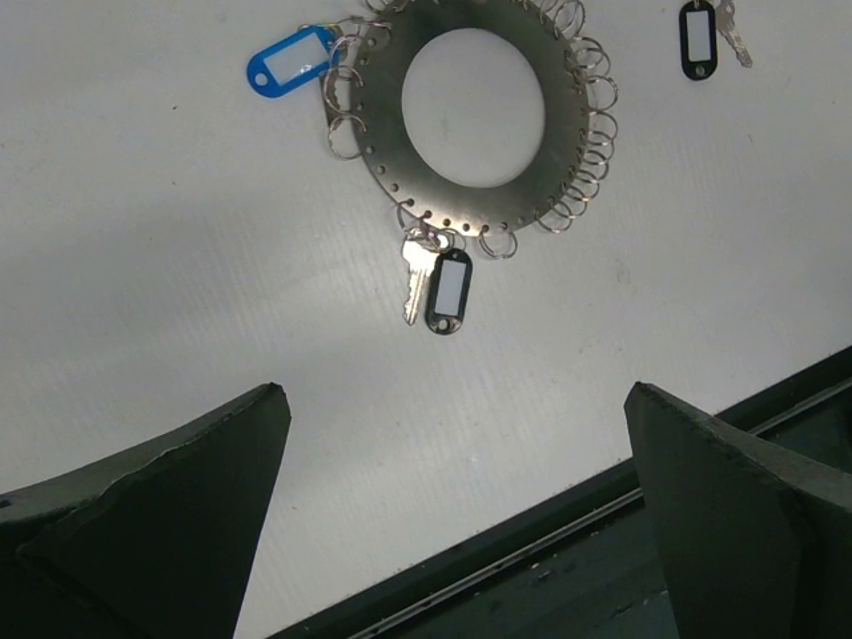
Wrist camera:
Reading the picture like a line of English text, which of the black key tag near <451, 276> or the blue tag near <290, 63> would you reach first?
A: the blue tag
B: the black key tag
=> A
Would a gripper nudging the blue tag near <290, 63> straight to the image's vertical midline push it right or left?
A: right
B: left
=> A
